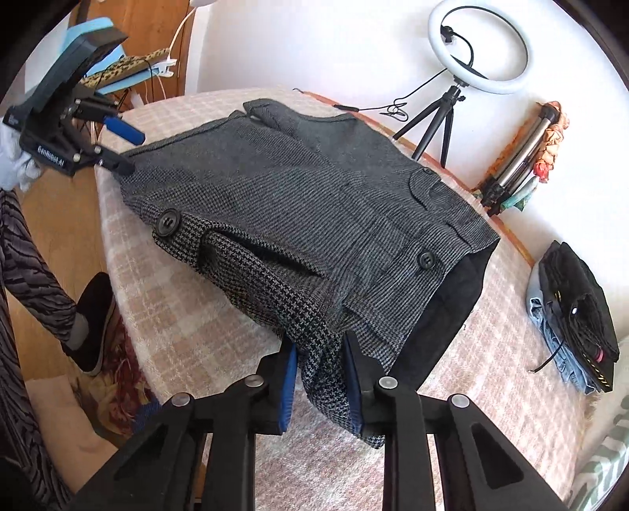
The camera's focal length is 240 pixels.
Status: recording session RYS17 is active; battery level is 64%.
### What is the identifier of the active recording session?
The identifier of the active recording session is RYS17.

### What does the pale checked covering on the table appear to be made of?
It appears to be made of woven fabric.

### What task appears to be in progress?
A grey patterned garment appears to be being handled with grippers, possibly to fold it or lay it flat.

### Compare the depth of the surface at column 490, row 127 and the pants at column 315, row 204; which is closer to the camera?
pants at column 315, row 204

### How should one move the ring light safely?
One should hold it by its stand, keep it upright and take care not to pull its cable.

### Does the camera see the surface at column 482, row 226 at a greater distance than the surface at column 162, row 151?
Yes.

